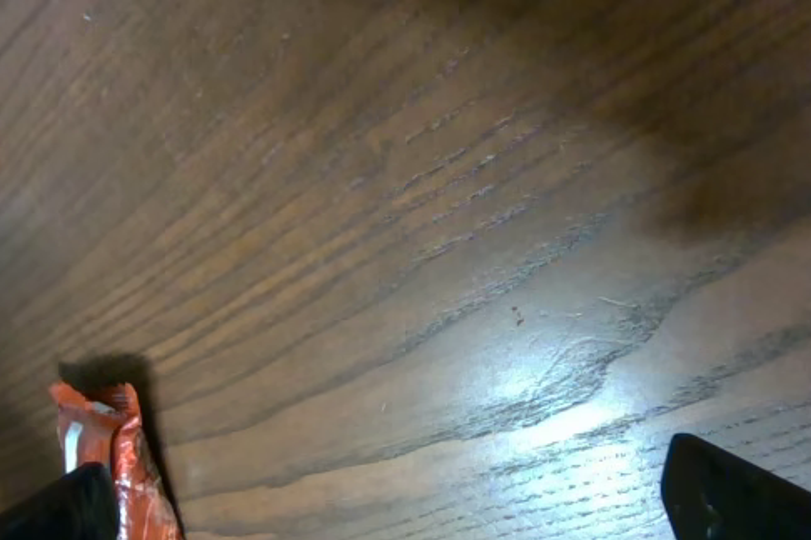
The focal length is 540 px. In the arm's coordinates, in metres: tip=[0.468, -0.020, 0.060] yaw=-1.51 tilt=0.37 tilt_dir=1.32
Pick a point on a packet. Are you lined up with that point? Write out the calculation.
Packet: pixel (99, 422)
Spot straight below the gripper: (456, 351)
Offset right in the image ~ -0.139 m
Offset up in the image ~ -0.052 m
Image right, in the arm's axes = (cos(yaw), sin(yaw)) = (cos(-1.51), sin(-1.51)) = (0.061, -0.998)
Image up, in the arm's axes = (-sin(yaw), cos(yaw)) = (0.998, 0.061)
Move = offset right * image right + offset up * image up = -0.139 * (0.061, -0.998) + (-0.052) * (0.998, 0.061) = (-0.060, 0.136) m
Goal = tip + move = (0.468, -0.020) + (-0.060, 0.136) = (0.408, 0.116) m
Length of the move = sqrt((-0.060)**2 + 0.136**2) = 0.149 m
Lined up (within 0.02 m)? 0.149 >= 0.02, so no
